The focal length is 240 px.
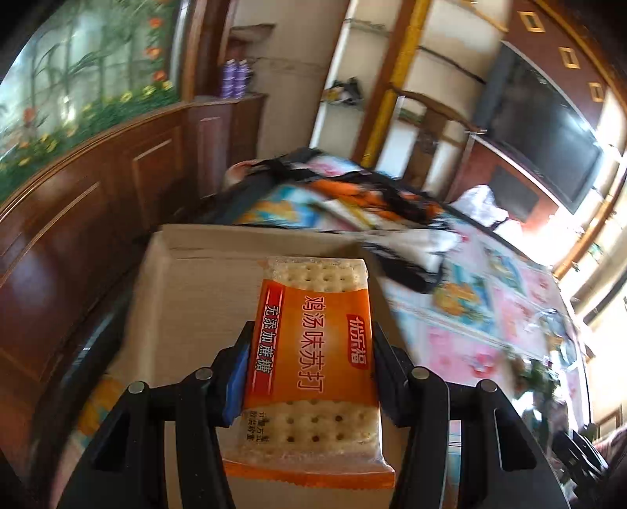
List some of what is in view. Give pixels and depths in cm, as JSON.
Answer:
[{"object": "open brown cardboard box", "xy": [188, 313], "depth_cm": 18.1}]

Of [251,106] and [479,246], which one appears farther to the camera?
[251,106]

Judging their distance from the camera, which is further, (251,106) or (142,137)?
(251,106)

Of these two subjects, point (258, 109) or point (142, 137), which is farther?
point (258, 109)

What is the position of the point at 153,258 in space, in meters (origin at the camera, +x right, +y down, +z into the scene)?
(-0.136, -0.005, 0.175)

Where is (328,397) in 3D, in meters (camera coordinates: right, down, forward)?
(0.007, 0.052, 0.083)

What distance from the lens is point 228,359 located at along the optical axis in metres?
0.09

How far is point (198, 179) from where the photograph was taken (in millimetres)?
1192

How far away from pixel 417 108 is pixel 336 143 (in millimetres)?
558

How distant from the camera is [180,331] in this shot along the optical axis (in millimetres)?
169

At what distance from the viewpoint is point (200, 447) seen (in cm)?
4.3

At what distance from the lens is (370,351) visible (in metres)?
0.10

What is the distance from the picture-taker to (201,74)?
0.92 meters

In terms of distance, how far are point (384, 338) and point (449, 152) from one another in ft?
5.11

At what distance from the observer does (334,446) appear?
0.07 metres

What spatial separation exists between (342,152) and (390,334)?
1389 millimetres

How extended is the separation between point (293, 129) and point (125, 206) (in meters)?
1.10

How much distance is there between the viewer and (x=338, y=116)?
1.21 meters
